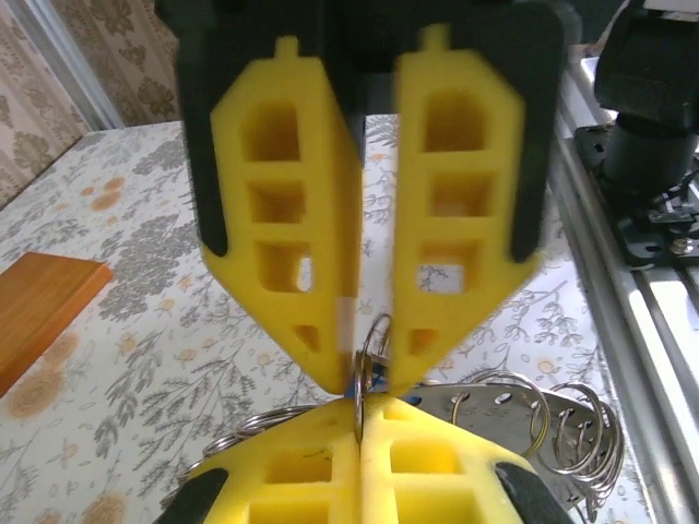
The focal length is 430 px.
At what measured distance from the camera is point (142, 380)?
334mm

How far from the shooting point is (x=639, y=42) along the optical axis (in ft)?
0.936

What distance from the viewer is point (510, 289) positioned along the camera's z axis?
7.3cm

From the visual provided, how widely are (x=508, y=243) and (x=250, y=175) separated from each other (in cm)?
4.6

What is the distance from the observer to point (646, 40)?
11.11 inches

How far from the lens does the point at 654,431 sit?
0.241 metres

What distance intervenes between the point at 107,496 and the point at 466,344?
26.0cm

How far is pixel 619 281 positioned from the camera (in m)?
0.318

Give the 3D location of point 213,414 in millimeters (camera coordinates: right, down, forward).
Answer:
(-100, 108, 302)

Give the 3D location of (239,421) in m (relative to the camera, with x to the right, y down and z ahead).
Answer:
(-0.079, 0.110, 0.294)

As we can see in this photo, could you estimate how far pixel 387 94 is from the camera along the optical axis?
0.114 m

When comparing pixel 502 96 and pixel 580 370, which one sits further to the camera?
pixel 580 370

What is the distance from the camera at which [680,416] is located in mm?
244

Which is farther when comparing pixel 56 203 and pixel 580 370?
pixel 56 203

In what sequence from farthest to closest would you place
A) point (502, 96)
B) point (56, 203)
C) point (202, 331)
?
point (56, 203) > point (202, 331) > point (502, 96)

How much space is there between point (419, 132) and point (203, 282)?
369mm

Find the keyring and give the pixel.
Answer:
[535, 420]
